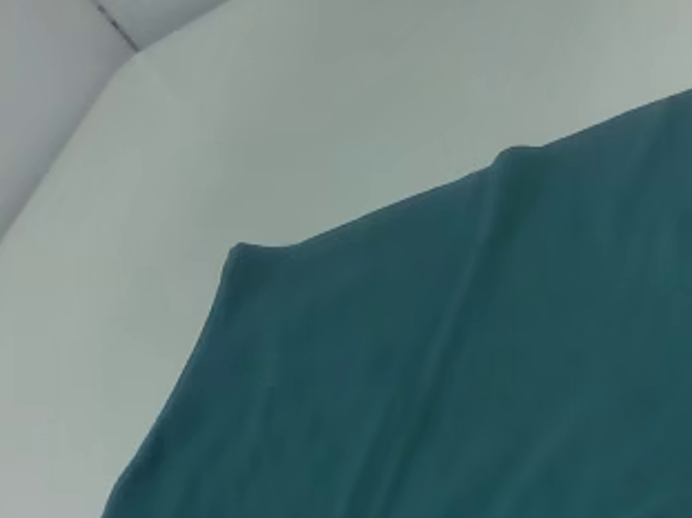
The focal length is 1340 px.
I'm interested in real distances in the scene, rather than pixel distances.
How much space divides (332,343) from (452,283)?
0.066 meters

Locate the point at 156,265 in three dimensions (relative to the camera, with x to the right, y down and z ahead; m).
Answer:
(-0.115, 0.004, 0.820)

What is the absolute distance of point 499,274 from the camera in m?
0.559

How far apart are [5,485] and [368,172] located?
0.855 ft

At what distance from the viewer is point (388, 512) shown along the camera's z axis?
0.488 metres

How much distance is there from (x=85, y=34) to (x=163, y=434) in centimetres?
64.9

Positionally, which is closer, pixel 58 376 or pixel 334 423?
pixel 334 423

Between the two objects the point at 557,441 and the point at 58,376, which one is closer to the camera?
the point at 557,441

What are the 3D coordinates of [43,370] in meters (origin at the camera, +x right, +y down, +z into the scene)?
(-0.184, 0.068, 0.818)

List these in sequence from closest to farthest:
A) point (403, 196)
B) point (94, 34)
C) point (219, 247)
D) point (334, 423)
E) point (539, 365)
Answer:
point (539, 365)
point (334, 423)
point (403, 196)
point (219, 247)
point (94, 34)

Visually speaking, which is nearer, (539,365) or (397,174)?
(539,365)

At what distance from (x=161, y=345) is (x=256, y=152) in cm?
17.3

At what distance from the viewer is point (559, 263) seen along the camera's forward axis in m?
0.535

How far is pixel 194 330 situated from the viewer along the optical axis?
71.5cm

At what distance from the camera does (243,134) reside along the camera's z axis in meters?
0.896

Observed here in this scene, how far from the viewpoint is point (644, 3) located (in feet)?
2.151

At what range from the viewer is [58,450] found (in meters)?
0.716

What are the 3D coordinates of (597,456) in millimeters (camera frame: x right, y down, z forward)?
(82, 65, 438)

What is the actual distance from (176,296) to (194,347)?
82 mm

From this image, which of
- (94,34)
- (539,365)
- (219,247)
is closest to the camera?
(539,365)

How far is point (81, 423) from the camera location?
725 mm

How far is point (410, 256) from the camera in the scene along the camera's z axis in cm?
61.8

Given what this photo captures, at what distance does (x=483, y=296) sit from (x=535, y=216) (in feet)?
0.151
